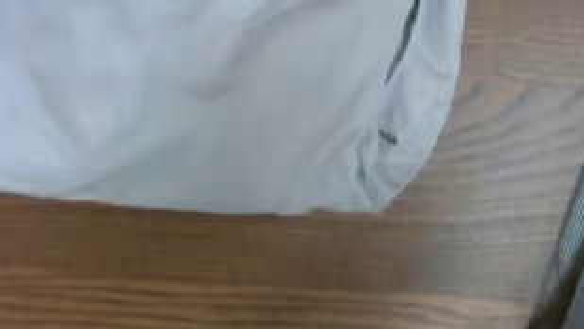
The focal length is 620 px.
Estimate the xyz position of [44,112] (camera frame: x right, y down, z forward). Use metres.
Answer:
(-0.111, -0.023, 0.309)

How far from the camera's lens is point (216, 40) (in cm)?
31.3

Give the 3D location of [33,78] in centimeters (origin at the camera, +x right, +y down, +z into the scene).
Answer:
(-11.4, -3.8, 30.7)

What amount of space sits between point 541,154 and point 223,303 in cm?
20.1

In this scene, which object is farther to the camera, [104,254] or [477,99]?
[104,254]

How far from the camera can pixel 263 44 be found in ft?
1.00

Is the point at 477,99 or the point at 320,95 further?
the point at 477,99

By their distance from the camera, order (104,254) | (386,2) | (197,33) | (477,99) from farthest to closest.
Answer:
1. (104,254)
2. (477,99)
3. (197,33)
4. (386,2)

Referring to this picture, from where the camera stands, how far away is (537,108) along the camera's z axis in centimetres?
33.3

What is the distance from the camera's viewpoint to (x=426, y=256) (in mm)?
342

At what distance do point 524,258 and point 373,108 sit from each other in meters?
0.13

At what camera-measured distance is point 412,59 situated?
1.028ft

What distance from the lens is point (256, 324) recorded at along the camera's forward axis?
35.7cm

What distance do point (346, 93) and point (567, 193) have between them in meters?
0.14

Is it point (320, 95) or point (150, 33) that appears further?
point (150, 33)

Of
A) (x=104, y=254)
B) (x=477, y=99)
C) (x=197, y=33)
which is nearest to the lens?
(x=197, y=33)

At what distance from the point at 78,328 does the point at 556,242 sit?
27.8 cm

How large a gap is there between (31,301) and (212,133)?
0.526ft

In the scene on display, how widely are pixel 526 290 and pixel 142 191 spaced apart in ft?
0.70

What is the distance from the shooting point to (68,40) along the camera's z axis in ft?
1.03

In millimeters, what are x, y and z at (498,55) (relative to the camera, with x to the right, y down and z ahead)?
(116, -62, 338)

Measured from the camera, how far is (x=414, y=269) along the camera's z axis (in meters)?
0.34

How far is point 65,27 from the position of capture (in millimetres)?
315
